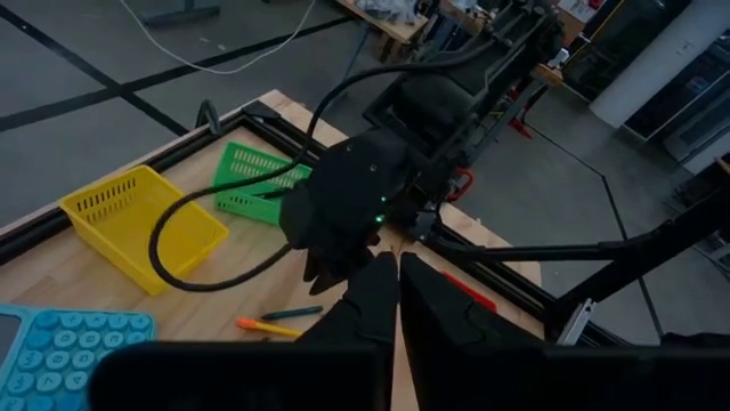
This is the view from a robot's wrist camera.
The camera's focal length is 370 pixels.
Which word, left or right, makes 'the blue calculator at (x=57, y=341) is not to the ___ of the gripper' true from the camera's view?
Right
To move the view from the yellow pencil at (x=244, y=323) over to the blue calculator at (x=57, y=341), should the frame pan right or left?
Left
